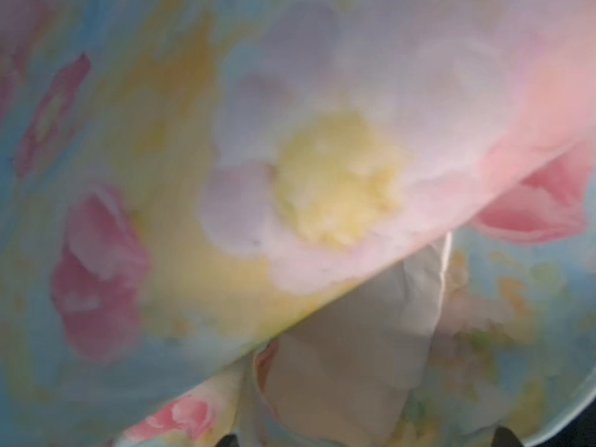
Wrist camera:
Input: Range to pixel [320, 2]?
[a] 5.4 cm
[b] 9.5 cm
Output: a
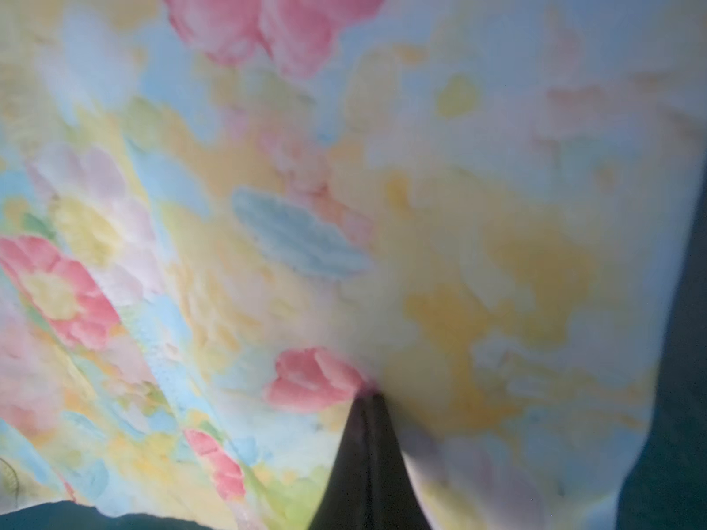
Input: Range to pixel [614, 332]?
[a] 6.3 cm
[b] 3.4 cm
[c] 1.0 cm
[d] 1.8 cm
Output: a
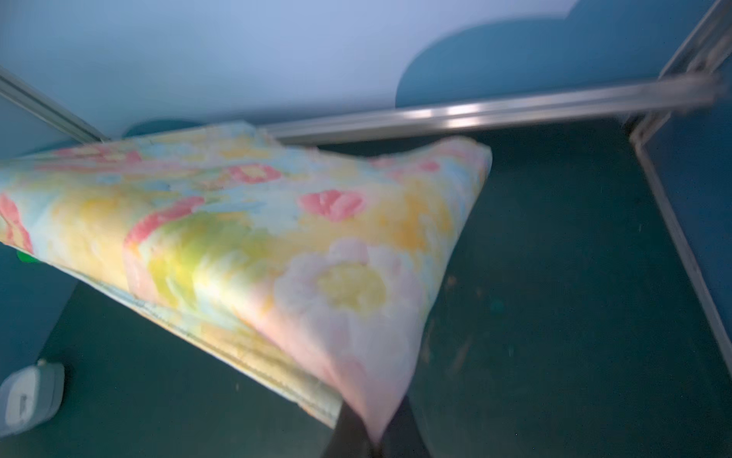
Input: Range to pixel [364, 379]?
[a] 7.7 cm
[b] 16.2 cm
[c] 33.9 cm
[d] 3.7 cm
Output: a
